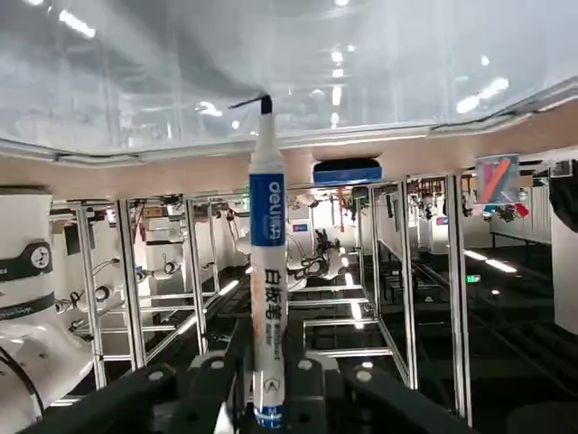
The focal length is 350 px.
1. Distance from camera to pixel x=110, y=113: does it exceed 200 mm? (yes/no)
no
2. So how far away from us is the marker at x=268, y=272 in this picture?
I'd estimate 13.3 cm.
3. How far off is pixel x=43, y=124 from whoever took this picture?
Its depth is about 16.6 cm.
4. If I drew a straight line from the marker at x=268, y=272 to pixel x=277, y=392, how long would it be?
Roughly 4.9 cm.
